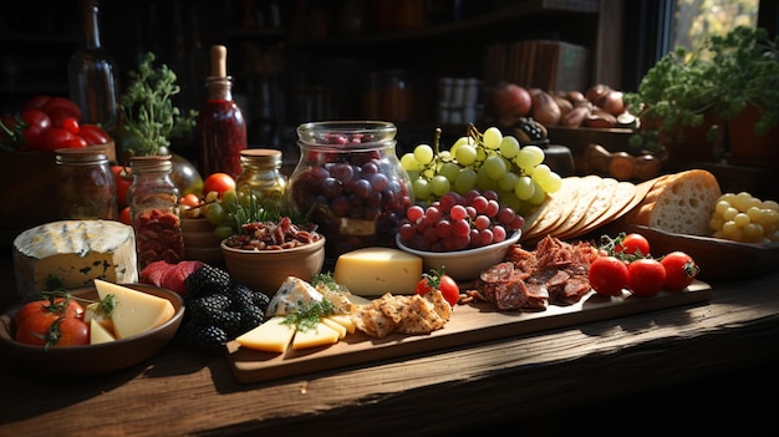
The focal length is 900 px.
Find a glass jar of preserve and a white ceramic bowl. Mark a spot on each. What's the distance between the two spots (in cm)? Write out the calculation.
Glass jar of preserve: at (350, 183), depth ≈ 94.6 cm
White ceramic bowl: at (463, 258), depth ≈ 92.8 cm
Offset in the image plane ≈ 14.1 cm
Depth offset = 94.6 - 92.8 = 1.8 cm
Distance = sqrt(offset in the image plane^2 + depth offset^2) = sqrt(14.1^2 + 1.8^2) = 14.2 cm
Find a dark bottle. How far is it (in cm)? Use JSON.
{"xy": [220, 122], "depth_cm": 110.8}
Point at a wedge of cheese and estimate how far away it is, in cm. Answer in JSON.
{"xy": [74, 254], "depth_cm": 82.5}
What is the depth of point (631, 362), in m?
0.812
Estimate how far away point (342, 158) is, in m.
0.960
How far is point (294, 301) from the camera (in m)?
0.823
